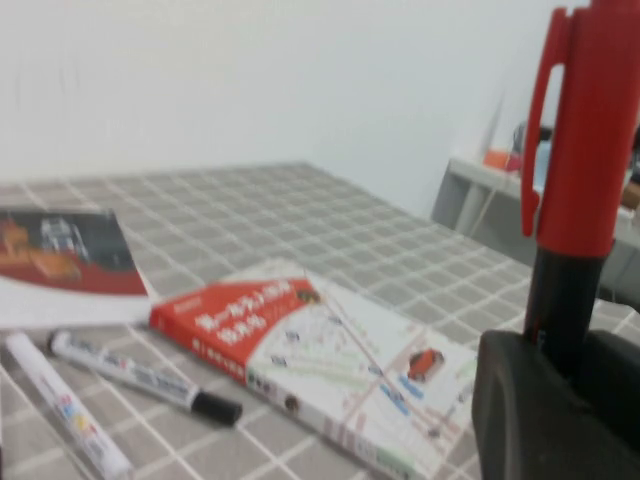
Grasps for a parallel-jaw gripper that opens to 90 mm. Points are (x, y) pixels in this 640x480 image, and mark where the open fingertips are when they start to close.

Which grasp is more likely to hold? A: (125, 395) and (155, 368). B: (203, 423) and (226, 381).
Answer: A

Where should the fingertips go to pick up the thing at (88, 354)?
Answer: [[107, 403], [154, 356]]

